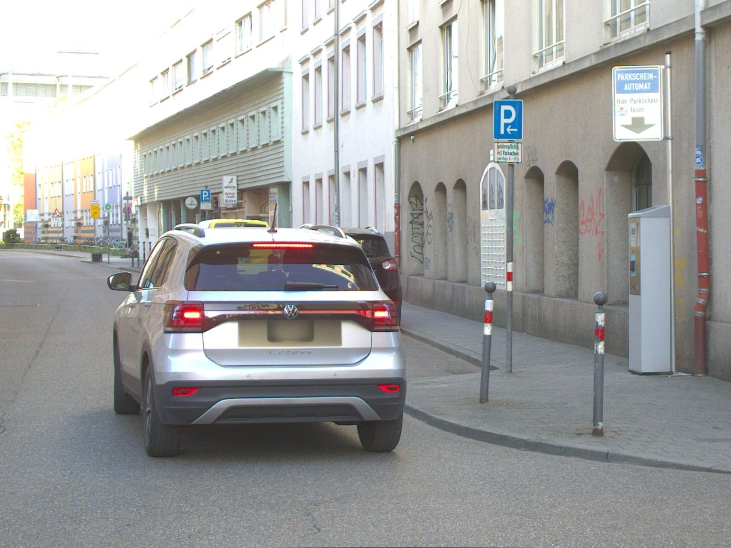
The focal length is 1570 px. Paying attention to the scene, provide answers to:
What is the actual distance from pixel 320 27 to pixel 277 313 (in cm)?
3630

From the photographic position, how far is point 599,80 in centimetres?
1947

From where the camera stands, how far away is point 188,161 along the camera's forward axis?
69.3 meters

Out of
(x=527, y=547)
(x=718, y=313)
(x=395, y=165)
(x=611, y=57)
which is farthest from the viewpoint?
(x=395, y=165)

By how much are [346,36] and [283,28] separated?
11.6 metres

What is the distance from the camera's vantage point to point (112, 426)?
39.4ft

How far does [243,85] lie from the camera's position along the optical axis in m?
54.6

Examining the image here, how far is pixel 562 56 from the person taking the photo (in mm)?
21669

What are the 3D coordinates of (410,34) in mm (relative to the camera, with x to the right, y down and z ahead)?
(953, -5004, 32811)

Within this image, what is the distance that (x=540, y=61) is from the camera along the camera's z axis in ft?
73.0

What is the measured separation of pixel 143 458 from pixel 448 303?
1918 cm

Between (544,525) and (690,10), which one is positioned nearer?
(544,525)

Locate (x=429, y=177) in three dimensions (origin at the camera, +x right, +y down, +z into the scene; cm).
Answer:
(129, -192, 3141)

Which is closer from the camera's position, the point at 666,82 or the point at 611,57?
the point at 666,82

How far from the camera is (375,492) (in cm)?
899

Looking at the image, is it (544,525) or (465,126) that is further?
(465,126)

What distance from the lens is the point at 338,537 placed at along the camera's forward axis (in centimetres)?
761

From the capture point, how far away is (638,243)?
61.6 ft

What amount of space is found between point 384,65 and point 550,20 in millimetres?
14359

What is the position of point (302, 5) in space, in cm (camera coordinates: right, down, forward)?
(-194, -827, 4844)

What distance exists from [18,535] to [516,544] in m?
2.45

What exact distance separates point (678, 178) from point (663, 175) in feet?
5.34

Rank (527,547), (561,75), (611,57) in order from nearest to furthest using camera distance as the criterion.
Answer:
(527,547) → (611,57) → (561,75)
